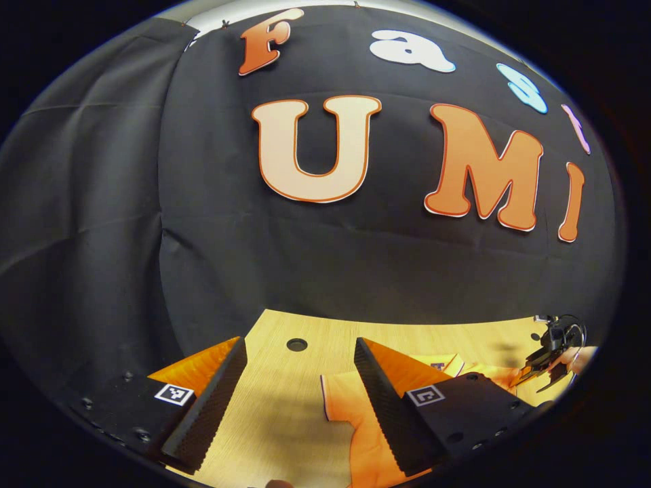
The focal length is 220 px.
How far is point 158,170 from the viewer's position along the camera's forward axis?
45.3 cm

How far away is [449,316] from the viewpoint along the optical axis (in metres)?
0.589

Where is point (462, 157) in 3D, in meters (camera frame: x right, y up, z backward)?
(0.318, 0.222, -0.387)

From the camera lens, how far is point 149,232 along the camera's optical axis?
0.461 meters

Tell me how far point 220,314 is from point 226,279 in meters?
0.144

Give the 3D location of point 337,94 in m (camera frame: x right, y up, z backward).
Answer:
(0.042, 0.407, -0.405)

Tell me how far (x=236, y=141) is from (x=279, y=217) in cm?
27.6

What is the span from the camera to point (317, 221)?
54.6 centimetres

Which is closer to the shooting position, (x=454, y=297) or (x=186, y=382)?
(x=186, y=382)

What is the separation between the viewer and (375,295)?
1.966 feet

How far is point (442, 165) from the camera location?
41.3cm

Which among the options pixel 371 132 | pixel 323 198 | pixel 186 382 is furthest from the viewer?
pixel 323 198

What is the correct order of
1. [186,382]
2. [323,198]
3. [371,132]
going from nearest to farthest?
[186,382] < [371,132] < [323,198]

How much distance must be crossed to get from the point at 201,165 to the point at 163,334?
0.612 meters

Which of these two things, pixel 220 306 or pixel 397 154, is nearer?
pixel 397 154

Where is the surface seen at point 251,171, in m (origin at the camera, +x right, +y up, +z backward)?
(-0.189, 0.219, -0.520)

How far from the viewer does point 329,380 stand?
39.2cm

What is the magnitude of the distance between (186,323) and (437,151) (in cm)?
90.5

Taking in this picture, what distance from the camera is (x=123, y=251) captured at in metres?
0.375

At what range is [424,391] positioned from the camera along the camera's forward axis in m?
0.067

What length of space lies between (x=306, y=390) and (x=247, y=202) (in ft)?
1.768

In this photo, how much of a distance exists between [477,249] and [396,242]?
0.233 meters

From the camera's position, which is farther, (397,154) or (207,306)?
(207,306)
